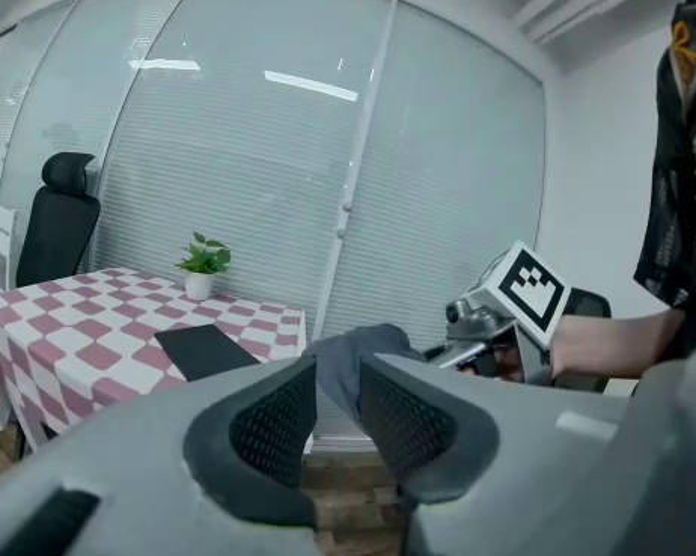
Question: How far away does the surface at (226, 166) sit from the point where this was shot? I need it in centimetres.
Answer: 75.4 cm.

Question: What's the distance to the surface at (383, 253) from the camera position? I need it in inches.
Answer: 36.7 in.

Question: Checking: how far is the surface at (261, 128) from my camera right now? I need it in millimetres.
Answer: 746 mm.

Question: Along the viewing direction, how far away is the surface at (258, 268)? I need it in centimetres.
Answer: 85.8 cm.

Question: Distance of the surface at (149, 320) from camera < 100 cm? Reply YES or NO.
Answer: YES.

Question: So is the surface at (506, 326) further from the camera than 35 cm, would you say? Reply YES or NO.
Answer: NO.

